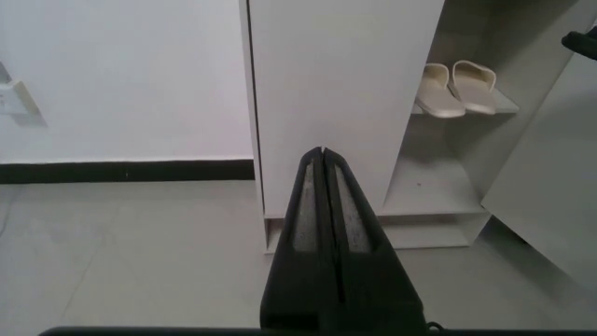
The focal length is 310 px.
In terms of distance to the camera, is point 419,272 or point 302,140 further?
point 419,272

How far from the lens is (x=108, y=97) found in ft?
2.13

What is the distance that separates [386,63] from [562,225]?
0.38m

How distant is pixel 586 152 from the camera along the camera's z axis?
415 millimetres

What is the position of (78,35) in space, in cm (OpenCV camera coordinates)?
(-40.7, -25.4, 56.7)

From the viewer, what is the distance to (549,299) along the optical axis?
60.2cm

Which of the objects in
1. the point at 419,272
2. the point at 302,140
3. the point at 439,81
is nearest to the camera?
the point at 302,140

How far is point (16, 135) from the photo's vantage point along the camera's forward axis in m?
0.70

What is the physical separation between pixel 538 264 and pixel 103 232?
0.97m

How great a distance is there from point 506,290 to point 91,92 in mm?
953

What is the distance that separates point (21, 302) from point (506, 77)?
979mm

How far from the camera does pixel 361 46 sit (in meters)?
0.36

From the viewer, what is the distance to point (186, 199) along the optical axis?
759mm

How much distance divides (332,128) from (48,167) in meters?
0.74

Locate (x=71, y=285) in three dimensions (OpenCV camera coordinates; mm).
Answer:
(-443, 223, 596)

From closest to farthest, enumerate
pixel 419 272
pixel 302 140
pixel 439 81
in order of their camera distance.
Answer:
pixel 302 140, pixel 439 81, pixel 419 272

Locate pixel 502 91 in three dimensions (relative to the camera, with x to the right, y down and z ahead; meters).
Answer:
(0.373, -0.147, 0.548)

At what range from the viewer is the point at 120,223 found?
2.308 ft

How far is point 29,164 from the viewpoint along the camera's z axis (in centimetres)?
74.8

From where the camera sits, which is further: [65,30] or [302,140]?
[65,30]

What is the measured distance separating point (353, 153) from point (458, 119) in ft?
1.19

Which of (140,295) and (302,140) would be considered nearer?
(302,140)

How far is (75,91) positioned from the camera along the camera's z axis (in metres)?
0.64
